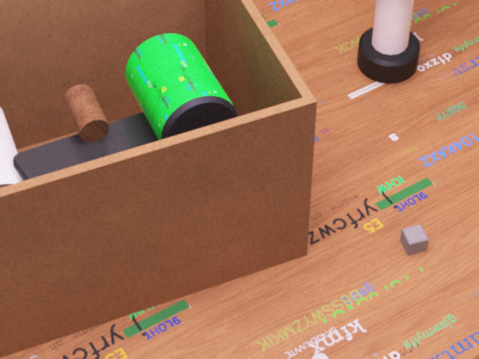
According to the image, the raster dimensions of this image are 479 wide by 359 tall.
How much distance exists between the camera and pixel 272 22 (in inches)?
57.33

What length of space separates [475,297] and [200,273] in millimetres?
271

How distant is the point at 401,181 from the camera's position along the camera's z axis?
4.230 ft

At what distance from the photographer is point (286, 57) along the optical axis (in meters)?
1.096

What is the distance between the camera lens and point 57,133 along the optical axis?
4.342ft

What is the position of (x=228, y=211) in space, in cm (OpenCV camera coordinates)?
(-1.0, 2.9, 112.1)

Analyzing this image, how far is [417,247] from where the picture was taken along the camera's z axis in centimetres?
121.7

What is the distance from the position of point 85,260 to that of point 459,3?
0.631 m

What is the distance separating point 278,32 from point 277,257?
1.140 feet

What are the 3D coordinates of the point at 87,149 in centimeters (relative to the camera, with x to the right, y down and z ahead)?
(-14.1, -2.8, 111.9)

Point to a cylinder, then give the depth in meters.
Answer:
[86,113], 1.112 meters

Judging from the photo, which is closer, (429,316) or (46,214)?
(46,214)

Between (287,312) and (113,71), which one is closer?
(287,312)

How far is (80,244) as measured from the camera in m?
1.072

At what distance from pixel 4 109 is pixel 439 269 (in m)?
0.478

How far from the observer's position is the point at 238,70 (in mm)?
1227

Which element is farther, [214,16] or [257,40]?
[214,16]

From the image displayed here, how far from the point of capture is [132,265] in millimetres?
1123
